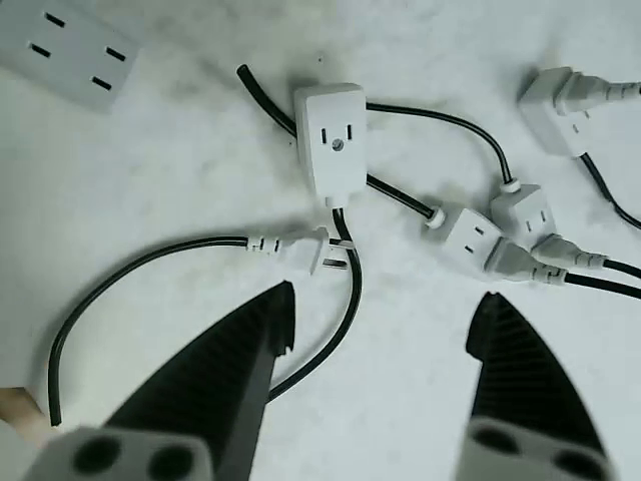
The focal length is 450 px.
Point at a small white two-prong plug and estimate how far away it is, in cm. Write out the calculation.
Location: (301, 251)
Opposite edges: (298, 233), (304, 271)
Size in the image = √((304 − 298)² + (271 − 233)²) = 38 px
Actual size ≈ 1.9 cm
Distance = focal length × actual size / size in the image = 450 × 1.9 / 38 = 22.5 cm
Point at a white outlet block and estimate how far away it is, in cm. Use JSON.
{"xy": [54, 42], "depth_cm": 16.4}
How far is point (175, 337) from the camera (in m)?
0.21
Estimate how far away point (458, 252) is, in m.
0.25
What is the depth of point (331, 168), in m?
0.21
